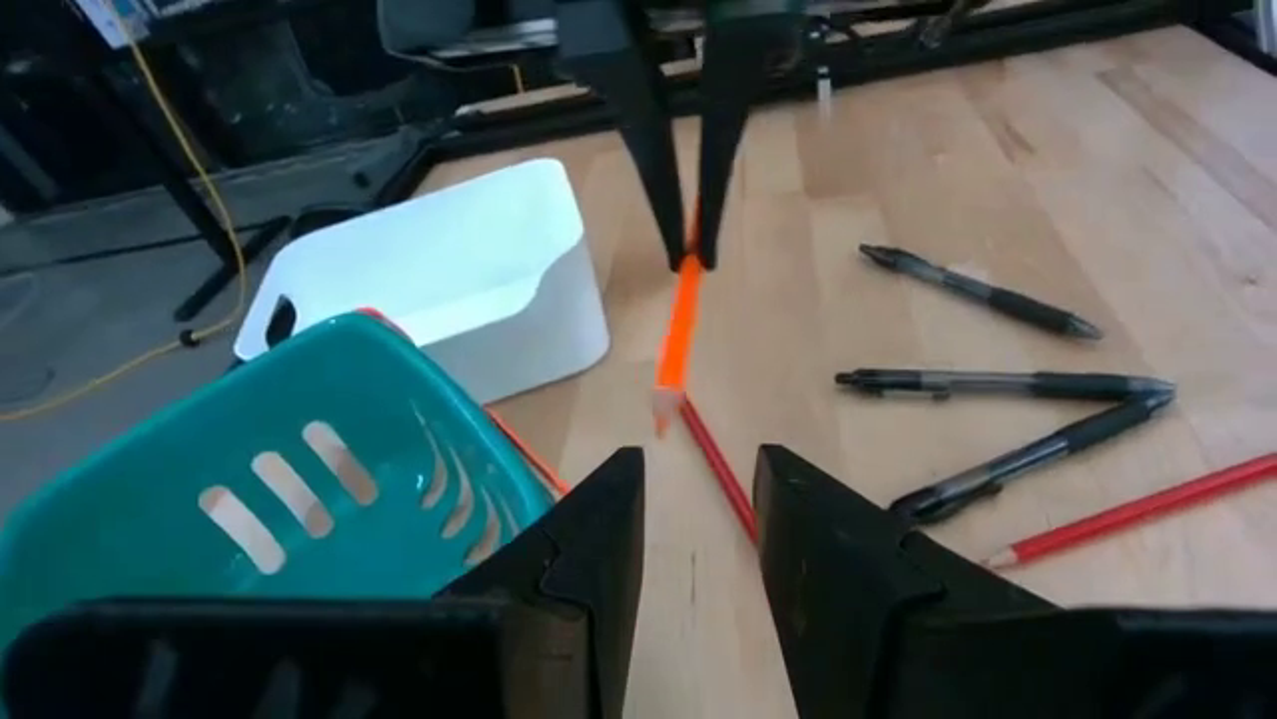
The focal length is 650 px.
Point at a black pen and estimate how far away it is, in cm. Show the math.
Position in the image: (1004, 300)
Edge pixels: (861, 246), (1099, 337)
Span in pixels = √((1099 − 861)² + (337 − 246)²) = 255 px
Real span ≈ 14.1 cm
Distance from the camera = focal length × real span / span in pixels = 650 × 14.1 / 255 = 35.9 cm
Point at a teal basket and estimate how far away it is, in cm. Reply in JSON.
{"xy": [326, 482], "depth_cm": 33.9}
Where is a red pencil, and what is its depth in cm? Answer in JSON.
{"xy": [1234, 478], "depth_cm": 24.5}
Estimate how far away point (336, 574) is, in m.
0.312
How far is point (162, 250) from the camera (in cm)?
311.5
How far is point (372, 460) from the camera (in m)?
0.345
